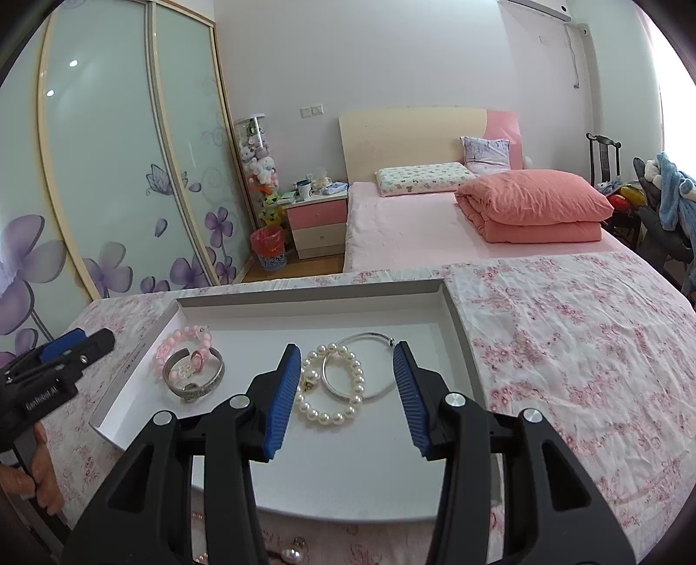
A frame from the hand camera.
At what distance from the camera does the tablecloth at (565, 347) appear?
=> Looks like 183 millimeters.
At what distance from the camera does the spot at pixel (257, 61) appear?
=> Looks like 1529 millimeters.
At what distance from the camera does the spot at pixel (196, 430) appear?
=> Looks like 65 millimeters.
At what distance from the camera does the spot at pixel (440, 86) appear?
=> Looks like 1601 millimeters.
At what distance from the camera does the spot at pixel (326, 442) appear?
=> Looks like 164 millimeters.
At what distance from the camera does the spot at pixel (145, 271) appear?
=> Looks like 1029 millimeters.
